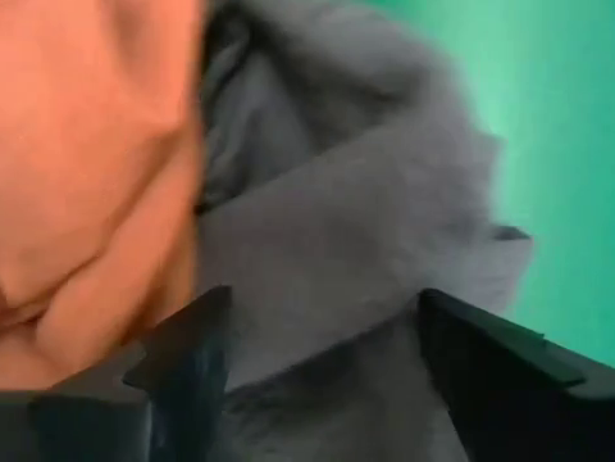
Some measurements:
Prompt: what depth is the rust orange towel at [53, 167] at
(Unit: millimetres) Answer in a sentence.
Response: The camera sees the rust orange towel at [53, 167] at a depth of 89 mm.

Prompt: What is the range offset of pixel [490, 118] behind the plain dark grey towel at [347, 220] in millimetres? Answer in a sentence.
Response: Pixel [490, 118] is more remote from the camera than the plain dark grey towel at [347, 220] by 83 mm.

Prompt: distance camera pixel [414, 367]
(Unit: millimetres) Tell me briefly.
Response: The camera sees pixel [414, 367] at a depth of 112 mm.

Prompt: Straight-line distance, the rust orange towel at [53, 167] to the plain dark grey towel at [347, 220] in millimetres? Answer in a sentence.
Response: Measured point to point, the rust orange towel at [53, 167] and the plain dark grey towel at [347, 220] are 69 mm apart.

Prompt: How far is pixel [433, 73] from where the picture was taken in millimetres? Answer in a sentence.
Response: From the look of it, pixel [433, 73] is 103 mm from the camera.

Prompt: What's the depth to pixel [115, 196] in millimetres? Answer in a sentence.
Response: The estimated depth of pixel [115, 196] from the camera is 96 mm.

